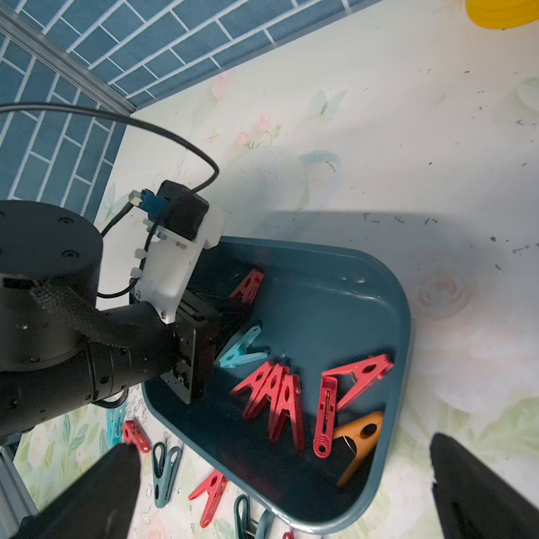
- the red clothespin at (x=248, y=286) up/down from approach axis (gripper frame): down 2.4 inches
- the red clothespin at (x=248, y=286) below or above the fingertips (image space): above
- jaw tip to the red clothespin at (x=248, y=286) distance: 9.0 inches
